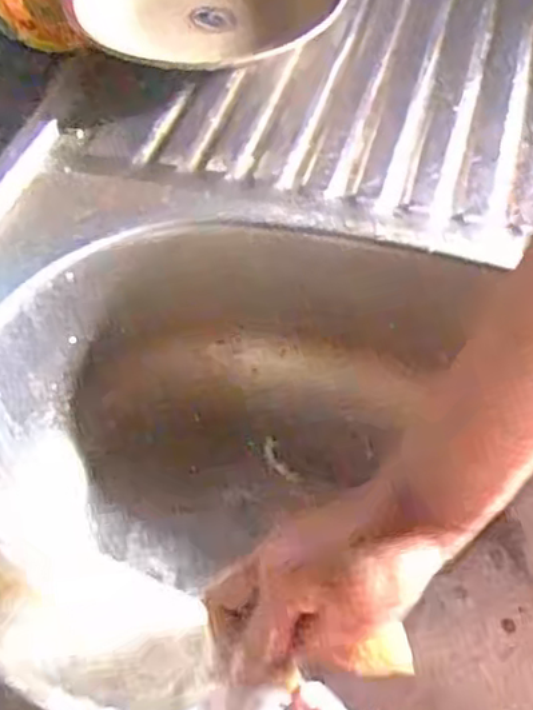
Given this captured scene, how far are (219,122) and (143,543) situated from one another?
26.6 centimetres

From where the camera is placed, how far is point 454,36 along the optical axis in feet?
2.003

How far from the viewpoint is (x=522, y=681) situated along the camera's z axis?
1.577 feet

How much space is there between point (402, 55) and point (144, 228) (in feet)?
0.770

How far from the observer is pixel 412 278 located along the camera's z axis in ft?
1.674

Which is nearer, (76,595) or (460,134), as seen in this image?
(76,595)

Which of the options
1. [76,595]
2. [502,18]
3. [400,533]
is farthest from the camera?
[502,18]

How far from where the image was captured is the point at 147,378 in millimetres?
560

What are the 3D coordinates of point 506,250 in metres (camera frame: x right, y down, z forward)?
(0.135, -0.060, 0.487)

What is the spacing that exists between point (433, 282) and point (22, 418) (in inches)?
9.93

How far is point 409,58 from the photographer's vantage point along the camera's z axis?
597mm

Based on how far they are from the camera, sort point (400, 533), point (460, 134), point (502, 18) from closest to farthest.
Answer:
point (400, 533), point (460, 134), point (502, 18)

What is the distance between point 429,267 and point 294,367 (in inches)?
4.77

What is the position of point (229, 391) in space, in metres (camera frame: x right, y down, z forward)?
(-0.024, 0.022, 0.579)

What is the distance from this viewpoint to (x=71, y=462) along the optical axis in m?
0.530

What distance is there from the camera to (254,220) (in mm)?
512

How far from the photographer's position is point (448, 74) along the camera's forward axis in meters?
0.579

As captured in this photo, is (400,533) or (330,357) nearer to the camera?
(400,533)

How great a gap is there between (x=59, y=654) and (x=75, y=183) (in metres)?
0.267

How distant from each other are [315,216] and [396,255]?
51 millimetres

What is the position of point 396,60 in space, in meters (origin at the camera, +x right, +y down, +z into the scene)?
(0.091, -0.207, 0.594)

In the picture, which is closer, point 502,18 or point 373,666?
point 373,666

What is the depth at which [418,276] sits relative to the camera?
0.508 metres
